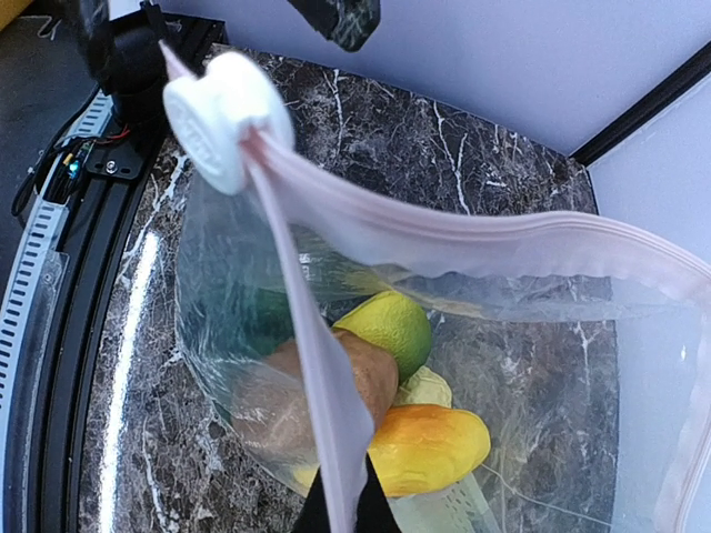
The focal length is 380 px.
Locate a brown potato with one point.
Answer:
(371, 372)

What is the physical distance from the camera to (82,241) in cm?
33.4

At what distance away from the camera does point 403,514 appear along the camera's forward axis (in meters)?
0.336

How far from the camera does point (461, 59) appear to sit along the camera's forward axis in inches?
20.07

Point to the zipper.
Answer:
[333,432]

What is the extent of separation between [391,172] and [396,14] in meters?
0.233

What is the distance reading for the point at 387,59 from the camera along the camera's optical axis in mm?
519

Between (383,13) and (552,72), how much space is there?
0.294 metres

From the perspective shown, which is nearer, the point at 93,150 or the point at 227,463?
the point at 227,463

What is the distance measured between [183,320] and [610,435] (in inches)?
23.91

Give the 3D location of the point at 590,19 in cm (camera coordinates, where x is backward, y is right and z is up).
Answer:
(-40.1, 36.5, 36.9)

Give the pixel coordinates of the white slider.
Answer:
(228, 117)

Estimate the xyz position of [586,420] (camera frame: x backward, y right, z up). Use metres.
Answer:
(-0.441, 0.345, -0.220)

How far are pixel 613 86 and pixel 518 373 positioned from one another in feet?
1.709

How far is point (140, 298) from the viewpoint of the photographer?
33.7 cm

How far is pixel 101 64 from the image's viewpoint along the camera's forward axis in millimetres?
268

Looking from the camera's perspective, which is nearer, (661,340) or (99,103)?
(99,103)

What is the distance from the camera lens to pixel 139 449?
0.955 feet

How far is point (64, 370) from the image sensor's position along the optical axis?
29.1 centimetres

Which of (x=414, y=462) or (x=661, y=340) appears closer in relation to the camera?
(x=414, y=462)
